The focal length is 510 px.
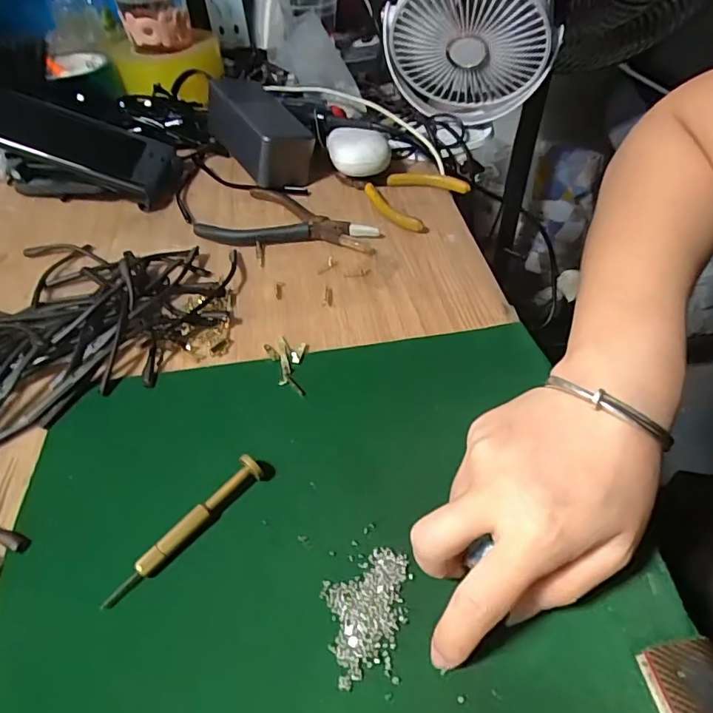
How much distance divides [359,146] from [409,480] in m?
0.32

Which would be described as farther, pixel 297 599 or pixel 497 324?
pixel 497 324

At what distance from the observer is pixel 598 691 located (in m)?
0.21

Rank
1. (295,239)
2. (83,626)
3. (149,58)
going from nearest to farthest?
(83,626) < (295,239) < (149,58)

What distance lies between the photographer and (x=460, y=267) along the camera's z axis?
0.40 metres

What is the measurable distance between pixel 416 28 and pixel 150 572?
0.49m

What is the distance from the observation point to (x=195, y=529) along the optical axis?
0.852 ft

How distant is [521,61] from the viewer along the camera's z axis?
48.4 centimetres

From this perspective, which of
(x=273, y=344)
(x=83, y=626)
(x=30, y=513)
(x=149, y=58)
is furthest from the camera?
(x=149, y=58)

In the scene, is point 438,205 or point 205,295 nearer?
point 205,295

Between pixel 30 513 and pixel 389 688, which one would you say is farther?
pixel 30 513

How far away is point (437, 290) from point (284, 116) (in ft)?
0.76

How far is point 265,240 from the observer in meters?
0.43

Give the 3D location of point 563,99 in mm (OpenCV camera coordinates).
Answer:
(471, -583, 1167)

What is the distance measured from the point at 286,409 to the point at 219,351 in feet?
0.23

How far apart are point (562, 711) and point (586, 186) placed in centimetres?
126.8

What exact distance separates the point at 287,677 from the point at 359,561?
2.25 inches

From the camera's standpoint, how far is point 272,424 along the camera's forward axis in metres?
0.31

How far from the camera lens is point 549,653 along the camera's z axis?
0.724 feet

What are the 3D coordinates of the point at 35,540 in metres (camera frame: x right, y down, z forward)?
(-0.166, 0.095, 0.267)

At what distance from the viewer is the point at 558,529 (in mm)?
194

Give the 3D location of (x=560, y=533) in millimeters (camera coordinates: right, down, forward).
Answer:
(77, 67, 194)

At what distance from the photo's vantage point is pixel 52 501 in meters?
0.28
